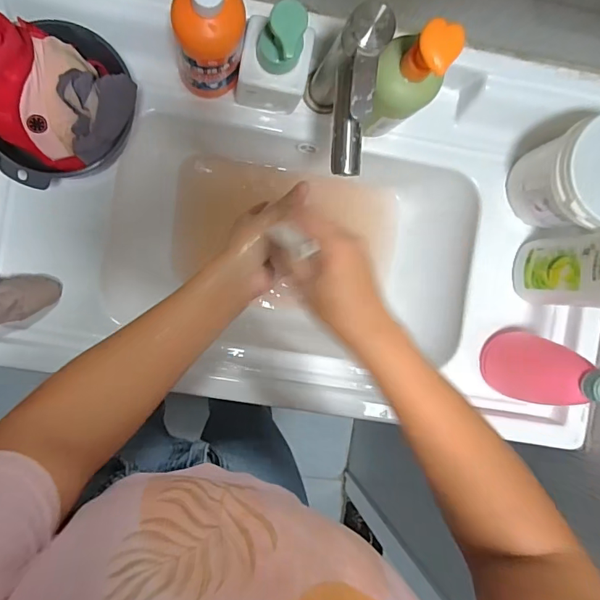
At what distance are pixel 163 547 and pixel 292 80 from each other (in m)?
0.451

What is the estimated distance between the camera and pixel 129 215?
0.549m

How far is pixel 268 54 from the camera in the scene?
1.466 ft

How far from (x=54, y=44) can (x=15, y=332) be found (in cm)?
32.3

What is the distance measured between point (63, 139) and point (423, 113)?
44.7 cm

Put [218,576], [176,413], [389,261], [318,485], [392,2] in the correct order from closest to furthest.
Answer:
[218,576] < [392,2] < [389,261] < [176,413] < [318,485]

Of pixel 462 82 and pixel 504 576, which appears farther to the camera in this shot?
pixel 462 82

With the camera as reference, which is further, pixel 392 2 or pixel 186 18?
pixel 392 2

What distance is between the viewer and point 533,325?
639 millimetres

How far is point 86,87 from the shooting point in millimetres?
425

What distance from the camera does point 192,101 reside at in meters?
0.530

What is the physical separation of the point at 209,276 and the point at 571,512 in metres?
0.569

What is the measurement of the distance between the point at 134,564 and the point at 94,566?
0.71 inches

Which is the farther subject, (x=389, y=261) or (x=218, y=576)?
(x=389, y=261)

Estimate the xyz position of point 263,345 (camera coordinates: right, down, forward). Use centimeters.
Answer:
(-5.1, 5.7, 55.9)

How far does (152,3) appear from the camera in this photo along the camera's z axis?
1.542 ft

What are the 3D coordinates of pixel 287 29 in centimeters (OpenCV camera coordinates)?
(-1.4, -24.8, 39.9)

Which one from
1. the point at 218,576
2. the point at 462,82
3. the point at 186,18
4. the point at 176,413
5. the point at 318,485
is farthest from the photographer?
the point at 318,485

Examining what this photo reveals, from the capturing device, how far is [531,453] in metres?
0.675

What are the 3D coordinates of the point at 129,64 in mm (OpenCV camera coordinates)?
(-207, -285, 503)

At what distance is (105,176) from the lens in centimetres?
51.2

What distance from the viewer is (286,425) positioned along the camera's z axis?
143.4 cm

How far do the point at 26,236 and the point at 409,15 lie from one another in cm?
50.4
